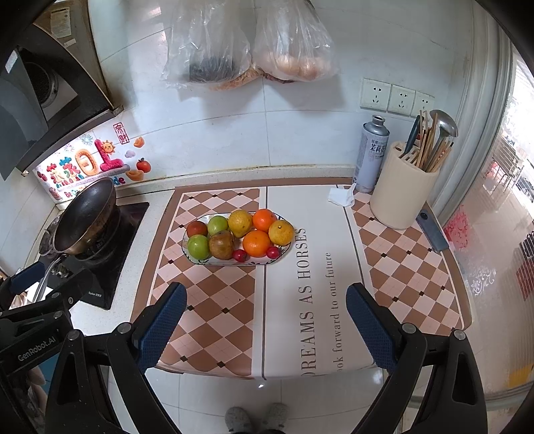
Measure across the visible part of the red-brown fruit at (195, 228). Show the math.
Actual size ≈ 5.2 cm
Edges: (186, 229), (207, 227)
Apparent size = √((207 - 186)² + (229 - 227)²) = 21 px
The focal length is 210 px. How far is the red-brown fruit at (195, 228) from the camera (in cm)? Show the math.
Depth = focal length · actual size / apparent size = 210 · 5.2 / 21 = 52.0 cm
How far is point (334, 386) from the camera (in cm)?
81.6
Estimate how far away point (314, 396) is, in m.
0.792
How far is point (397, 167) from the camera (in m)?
0.390
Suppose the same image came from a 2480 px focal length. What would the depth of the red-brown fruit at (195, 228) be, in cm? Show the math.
Depth = focal length · actual size / apparent size = 2480 · 5.2 / 21 = 614.1 cm
